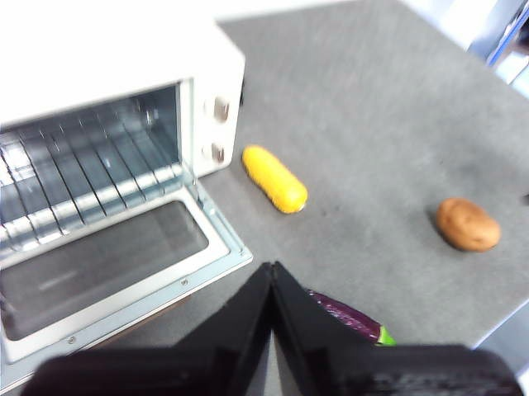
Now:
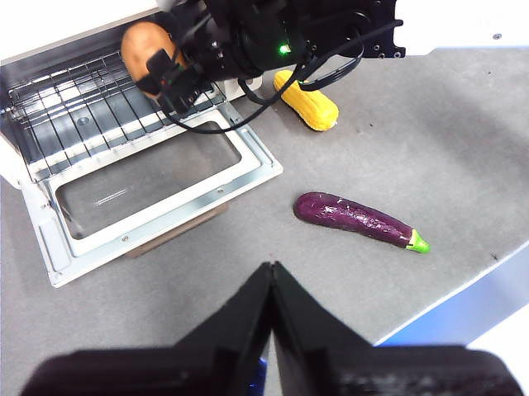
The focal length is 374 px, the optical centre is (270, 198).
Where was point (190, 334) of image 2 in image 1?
on the gripper
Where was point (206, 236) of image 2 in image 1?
[163, 330]
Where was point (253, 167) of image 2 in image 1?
[221, 255]
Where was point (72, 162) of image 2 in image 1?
[14, 241]
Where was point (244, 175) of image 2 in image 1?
[210, 263]
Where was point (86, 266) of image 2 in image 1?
[22, 377]
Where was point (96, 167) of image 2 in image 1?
[42, 250]
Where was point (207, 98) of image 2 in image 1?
[173, 175]
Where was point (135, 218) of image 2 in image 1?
[84, 314]
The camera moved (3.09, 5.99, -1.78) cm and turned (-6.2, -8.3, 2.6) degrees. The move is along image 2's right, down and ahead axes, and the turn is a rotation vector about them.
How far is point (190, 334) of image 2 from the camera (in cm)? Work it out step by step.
In image 1: it moves with the camera, so can't triangulate
Depth ≈ 8.4 cm
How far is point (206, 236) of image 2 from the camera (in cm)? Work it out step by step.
In image 1: (163, 330)
Lens distortion: small
With the camera's turn undone = (163, 330) rotated by (6.2, 8.3, -2.6) degrees = (227, 286)
Parallax in y = 286 − 236 = 50 px
Pixels from centre = 286 − 198 = 88 px
Depth = (focal length × move down − pixels from centre × move ahead) / parallax = (374 × 5.99 − 88 × (-1.78)) / 50 = (2240.26 − (-156.64)) / 50 = 2396.9 / 50 = 47.9 cm
